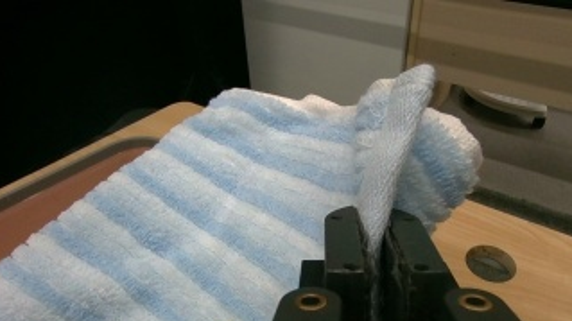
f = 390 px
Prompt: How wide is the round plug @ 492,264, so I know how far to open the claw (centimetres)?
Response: approximately 4.9 cm

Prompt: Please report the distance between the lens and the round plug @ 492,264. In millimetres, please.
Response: approximately 389 mm

